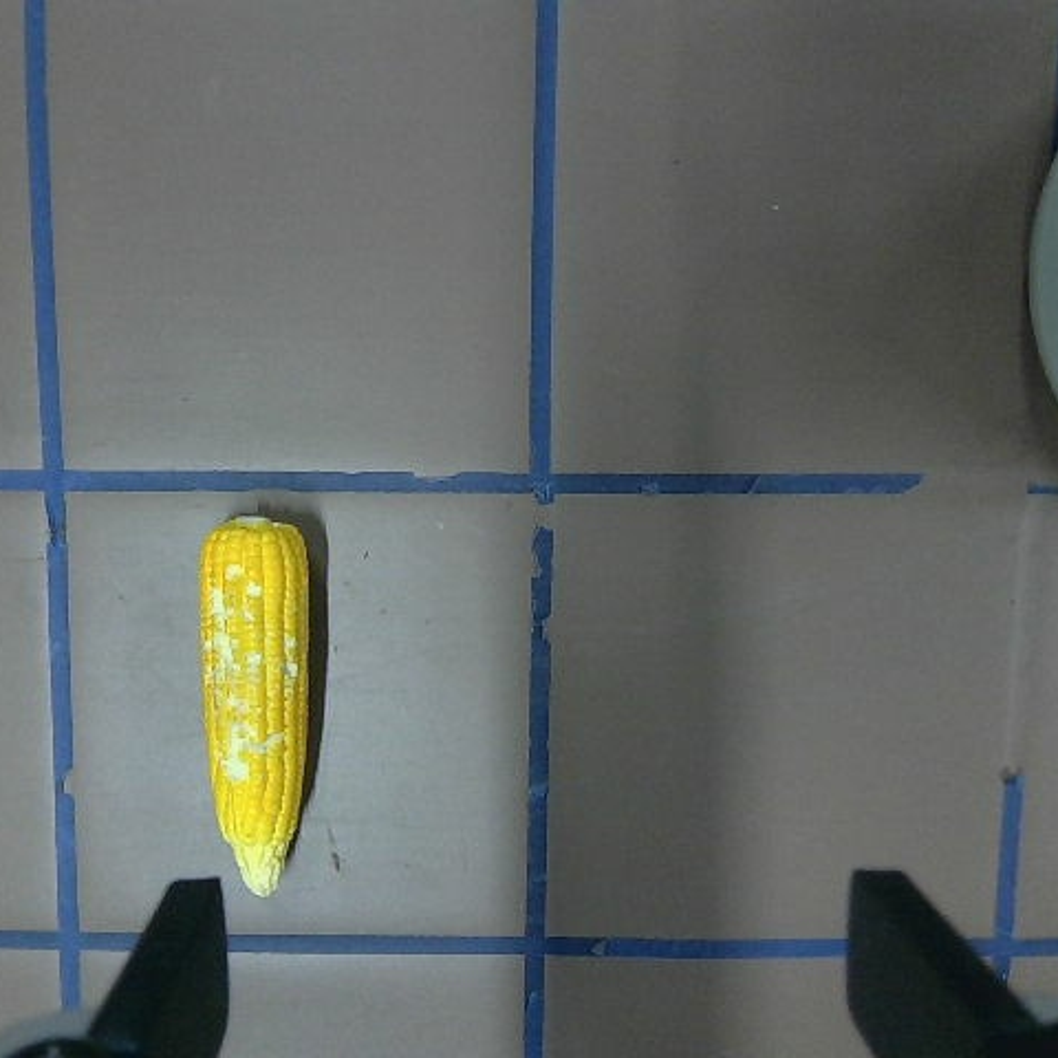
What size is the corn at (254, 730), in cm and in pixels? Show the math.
Real size ~ 18.5 cm
Endpoints: (254, 519), (254, 891)
Size in pixels = 891 - 519 = 372 px
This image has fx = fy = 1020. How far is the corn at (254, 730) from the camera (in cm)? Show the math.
Depth = focal length * real size / size in pixels = 1020 * 18.5 / 372 = 50.7 cm
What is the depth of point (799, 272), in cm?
48.1
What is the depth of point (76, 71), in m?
0.472
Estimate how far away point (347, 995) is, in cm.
52.5
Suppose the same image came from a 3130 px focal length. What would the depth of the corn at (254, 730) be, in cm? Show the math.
Depth = focal length * real size / size in pixels = 3130 * 18.5 / 372 = 155.7 cm
